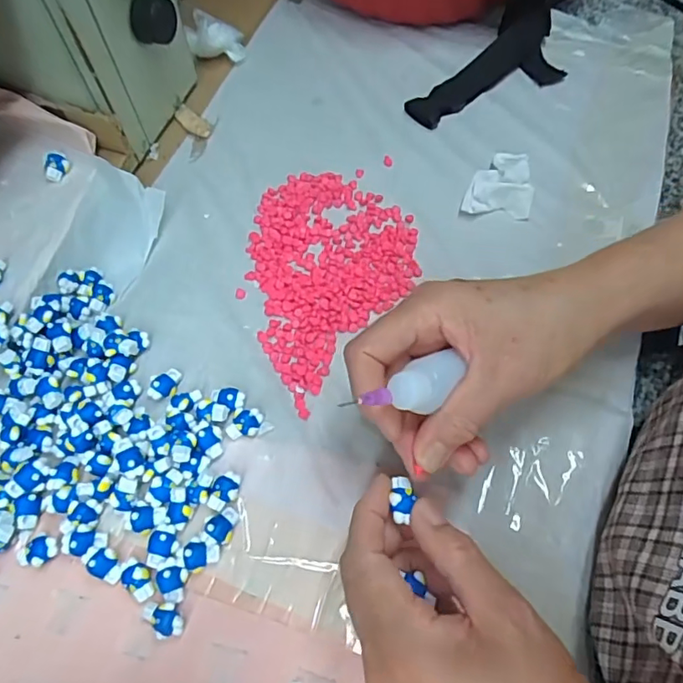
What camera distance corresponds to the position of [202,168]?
0.417 m

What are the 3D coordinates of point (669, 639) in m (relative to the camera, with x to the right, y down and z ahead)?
(0.119, 0.108, 0.192)

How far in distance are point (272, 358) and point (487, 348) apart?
14.8 cm

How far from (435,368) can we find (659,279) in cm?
12.1

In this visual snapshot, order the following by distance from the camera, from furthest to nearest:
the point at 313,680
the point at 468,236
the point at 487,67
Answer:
the point at 487,67 → the point at 468,236 → the point at 313,680

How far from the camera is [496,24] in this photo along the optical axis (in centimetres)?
51.0

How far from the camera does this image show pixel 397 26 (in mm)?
488

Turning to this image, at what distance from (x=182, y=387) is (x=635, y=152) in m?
0.387

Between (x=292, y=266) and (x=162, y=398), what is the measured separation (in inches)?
4.84

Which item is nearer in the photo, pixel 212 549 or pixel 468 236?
pixel 212 549

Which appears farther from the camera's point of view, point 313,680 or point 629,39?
point 629,39

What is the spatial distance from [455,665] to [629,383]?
0.214 metres

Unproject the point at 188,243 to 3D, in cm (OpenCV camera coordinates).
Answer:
(-10.8, -6.9, 37.6)

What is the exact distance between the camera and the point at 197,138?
42.9cm

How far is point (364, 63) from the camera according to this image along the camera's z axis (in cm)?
46.6

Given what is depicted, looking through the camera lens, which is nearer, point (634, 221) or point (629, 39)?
point (634, 221)

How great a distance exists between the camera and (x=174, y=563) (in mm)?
275

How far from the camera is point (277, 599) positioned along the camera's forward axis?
0.275 m

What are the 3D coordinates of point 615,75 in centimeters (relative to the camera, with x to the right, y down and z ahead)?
(23.8, -23.1, 46.1)

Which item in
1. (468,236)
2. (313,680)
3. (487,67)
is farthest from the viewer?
(487,67)

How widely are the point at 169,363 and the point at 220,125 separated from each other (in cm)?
21.8

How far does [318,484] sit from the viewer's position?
30.1 cm

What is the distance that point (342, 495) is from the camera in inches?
11.66
